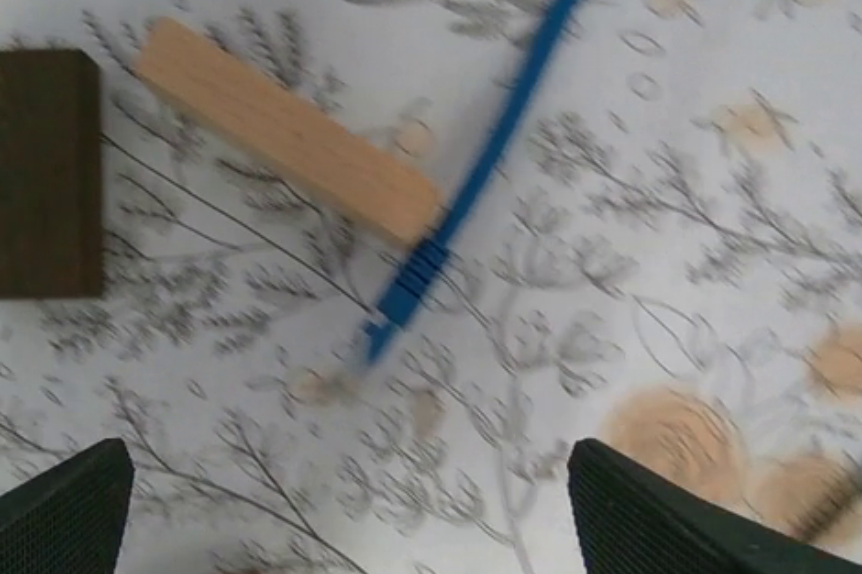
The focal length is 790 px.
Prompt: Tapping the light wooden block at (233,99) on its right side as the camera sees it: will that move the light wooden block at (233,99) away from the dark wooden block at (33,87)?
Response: no

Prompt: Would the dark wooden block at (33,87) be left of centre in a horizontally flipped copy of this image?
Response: no

